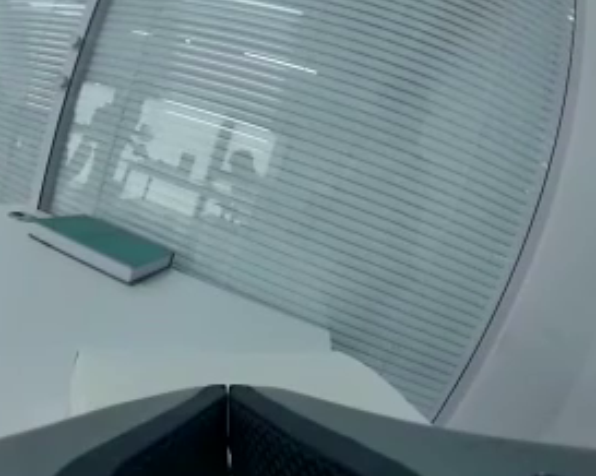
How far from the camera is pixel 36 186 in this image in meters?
0.64

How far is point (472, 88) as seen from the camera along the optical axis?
60.0cm

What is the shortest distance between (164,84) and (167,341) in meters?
0.53

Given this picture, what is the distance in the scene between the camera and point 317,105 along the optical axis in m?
0.62

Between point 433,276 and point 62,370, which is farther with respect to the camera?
point 433,276

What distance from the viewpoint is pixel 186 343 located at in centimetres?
40.4

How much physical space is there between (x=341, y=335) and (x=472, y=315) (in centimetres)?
26.8

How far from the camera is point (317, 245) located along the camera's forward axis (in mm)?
650

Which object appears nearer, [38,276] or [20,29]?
[38,276]

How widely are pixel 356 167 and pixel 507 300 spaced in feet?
1.32

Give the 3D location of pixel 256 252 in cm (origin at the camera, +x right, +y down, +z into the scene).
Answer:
(-8.2, 2.9, 65.7)

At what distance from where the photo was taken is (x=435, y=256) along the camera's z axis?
641 mm

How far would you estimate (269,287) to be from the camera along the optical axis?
66.3cm

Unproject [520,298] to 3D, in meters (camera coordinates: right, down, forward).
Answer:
(0.446, 0.119, 0.619)

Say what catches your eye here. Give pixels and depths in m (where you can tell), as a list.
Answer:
- book (101,243): 0.531 m
- board (184,378)

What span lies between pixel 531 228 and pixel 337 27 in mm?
548

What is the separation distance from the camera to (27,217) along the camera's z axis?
21.89 inches

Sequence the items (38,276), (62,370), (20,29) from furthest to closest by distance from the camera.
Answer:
(20,29), (38,276), (62,370)
